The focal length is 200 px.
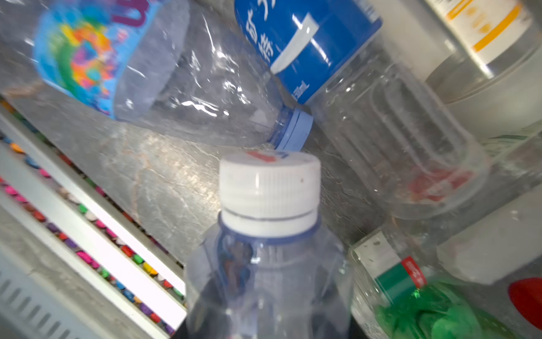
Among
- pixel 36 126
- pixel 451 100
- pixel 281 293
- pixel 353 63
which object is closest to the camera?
pixel 281 293

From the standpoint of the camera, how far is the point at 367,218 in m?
0.181

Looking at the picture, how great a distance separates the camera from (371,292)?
140 mm

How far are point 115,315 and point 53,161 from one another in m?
0.141

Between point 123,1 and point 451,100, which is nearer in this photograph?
point 123,1

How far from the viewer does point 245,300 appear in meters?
0.068

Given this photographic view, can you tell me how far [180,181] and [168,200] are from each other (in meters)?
0.019

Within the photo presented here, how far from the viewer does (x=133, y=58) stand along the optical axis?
0.373 ft

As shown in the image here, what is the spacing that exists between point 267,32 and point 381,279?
158 millimetres

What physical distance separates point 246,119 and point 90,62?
0.091 meters

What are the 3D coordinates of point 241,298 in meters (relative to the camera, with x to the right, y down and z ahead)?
(-0.010, 0.040, 0.069)

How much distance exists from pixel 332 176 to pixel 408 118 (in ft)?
0.246

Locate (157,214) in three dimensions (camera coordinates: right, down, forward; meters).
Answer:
(-0.098, 0.036, 0.178)

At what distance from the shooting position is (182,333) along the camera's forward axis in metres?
0.062

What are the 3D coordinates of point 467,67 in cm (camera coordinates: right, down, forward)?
(11.9, -5.8, 12.3)

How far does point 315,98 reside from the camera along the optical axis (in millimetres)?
116

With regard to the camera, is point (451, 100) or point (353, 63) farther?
point (451, 100)

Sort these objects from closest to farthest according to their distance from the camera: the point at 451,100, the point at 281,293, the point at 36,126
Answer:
the point at 281,293 → the point at 451,100 → the point at 36,126

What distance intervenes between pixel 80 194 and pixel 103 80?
12.1 cm

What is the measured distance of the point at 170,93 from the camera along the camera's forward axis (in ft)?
0.394

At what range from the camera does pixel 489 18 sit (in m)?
0.108

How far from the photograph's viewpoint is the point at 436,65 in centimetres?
15.9

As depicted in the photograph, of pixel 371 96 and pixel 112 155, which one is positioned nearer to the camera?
pixel 371 96
